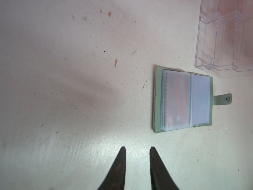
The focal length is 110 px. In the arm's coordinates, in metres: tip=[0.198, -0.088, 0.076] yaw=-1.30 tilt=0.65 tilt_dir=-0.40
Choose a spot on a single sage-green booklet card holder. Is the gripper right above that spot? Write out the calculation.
Single sage-green booklet card holder: at (158, 98)
Where the gripper would land: (116, 132)
Error right in the picture ≈ 0.069 m
Error up in the picture ≈ 0.045 m
Picture right, in the arm's axes = (cos(yaw), sin(yaw)) = (cos(-1.30), sin(-1.30)) = (0.267, -0.964)
Picture up, in the arm's axes = (-sin(yaw), cos(yaw)) = (0.964, 0.267)
Move = error right · picture right + error up · picture up = 0.069 · (0.267, -0.964) + 0.045 · (0.964, 0.267) = (0.062, -0.055) m
Target = tip + move = (0.198, -0.088) + (0.062, -0.055) = (0.260, -0.143) m
Length of the move = √(0.062² + (-0.055)²) = 0.083 m
Lined up (within 0.02 m)? 0.083 ≥ 0.02, so no
